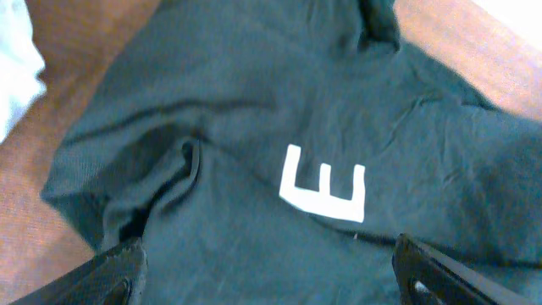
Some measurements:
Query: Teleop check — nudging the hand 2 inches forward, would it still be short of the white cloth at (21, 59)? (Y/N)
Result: Y.
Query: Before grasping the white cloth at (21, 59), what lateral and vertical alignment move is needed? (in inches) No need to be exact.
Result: 5 left, then 2 up
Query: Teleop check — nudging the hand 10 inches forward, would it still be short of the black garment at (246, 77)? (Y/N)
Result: N.
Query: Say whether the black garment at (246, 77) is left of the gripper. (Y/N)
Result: Y.
